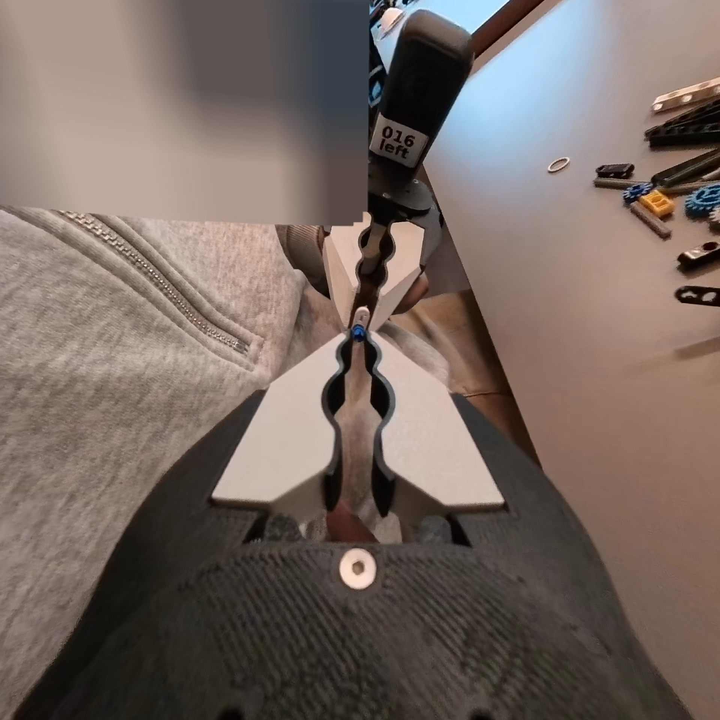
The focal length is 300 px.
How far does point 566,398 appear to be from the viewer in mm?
172

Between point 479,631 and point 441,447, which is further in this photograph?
point 441,447

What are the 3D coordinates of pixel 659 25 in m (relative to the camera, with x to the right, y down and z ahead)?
(0.292, -0.326, 0.295)

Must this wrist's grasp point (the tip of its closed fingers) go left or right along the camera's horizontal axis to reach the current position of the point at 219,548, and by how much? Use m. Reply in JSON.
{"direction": "left", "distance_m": 0.026}

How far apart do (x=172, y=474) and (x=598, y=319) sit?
0.227 meters

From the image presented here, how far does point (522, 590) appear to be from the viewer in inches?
1.87

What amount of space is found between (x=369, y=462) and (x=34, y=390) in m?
0.160

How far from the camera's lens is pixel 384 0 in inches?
76.51

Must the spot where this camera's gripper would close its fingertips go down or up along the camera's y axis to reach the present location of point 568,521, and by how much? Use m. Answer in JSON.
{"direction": "down", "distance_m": 0.047}

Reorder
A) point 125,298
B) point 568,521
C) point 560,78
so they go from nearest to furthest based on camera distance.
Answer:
point 568,521
point 125,298
point 560,78

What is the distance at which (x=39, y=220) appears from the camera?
0.107m

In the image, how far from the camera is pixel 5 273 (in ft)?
0.320

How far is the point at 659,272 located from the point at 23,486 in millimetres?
300

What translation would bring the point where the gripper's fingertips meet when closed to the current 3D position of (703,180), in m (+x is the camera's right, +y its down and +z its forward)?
(0.210, -0.096, 0.032)

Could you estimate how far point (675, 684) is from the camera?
0.342ft

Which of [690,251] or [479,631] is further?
[690,251]

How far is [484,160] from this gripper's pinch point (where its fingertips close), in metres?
0.338

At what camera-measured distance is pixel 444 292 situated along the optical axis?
375mm

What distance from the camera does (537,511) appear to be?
6.2 cm

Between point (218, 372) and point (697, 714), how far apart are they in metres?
0.213

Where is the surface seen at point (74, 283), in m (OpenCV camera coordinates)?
(-0.104, -0.028, 0.110)

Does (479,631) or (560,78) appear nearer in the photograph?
(479,631)

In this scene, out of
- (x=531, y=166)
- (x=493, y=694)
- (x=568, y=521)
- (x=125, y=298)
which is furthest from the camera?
(x=531, y=166)

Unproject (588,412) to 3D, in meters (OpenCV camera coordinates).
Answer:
(0.122, 0.028, 0.162)

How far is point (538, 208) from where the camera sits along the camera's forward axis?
26.4cm

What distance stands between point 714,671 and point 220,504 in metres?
0.170
